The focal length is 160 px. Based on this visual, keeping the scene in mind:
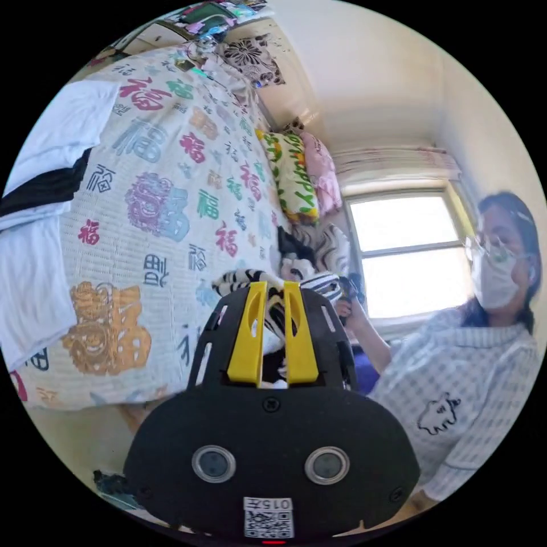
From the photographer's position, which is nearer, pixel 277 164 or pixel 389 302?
pixel 277 164

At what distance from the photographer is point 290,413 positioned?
0.043m

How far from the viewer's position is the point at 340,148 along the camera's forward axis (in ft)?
5.127

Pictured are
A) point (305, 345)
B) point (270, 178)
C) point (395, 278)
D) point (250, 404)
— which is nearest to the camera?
point (250, 404)

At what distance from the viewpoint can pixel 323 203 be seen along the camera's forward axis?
1.429m

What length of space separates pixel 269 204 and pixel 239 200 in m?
0.402

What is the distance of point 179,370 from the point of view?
0.341 metres

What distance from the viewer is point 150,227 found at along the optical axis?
31.0 centimetres

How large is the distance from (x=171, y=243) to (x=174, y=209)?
0.334 ft

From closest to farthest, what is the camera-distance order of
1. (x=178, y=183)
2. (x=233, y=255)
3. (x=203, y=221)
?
(x=178, y=183) < (x=203, y=221) < (x=233, y=255)

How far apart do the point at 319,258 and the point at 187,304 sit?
1.012 m

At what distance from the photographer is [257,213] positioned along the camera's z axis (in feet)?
2.781

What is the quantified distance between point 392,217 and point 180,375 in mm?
2378

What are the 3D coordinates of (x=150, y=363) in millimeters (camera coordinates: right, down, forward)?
(-300, 201, 277)

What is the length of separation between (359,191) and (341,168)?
15.01 inches

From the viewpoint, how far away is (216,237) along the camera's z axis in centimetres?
52.8

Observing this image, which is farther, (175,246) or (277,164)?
(277,164)

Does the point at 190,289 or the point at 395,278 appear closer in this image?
the point at 190,289

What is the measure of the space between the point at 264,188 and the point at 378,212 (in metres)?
1.559

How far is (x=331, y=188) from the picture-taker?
1350 millimetres

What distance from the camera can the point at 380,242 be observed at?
5.452ft

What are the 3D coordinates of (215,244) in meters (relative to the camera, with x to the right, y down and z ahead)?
(-0.214, -0.118, 0.521)

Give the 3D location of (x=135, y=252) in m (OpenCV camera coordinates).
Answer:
(-0.322, -0.062, 0.278)
